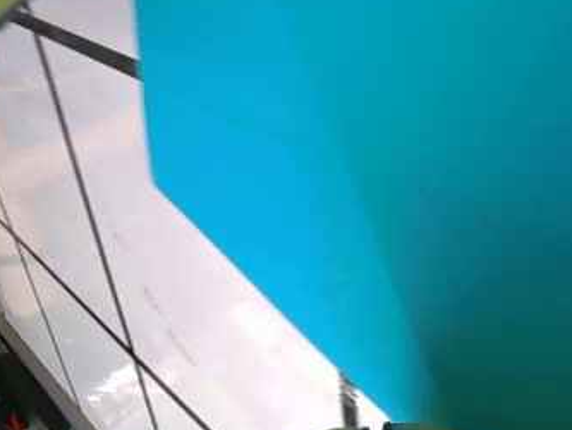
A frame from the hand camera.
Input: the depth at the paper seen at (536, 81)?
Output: 2.3in.
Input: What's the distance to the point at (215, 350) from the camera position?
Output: 6.0in.
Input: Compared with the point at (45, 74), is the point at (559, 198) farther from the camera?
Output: No.
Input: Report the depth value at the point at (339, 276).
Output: 3.9in.
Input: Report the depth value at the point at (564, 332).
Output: 2.7in.
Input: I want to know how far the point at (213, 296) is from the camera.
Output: 5.6in.
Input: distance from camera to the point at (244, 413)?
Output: 6.1in.
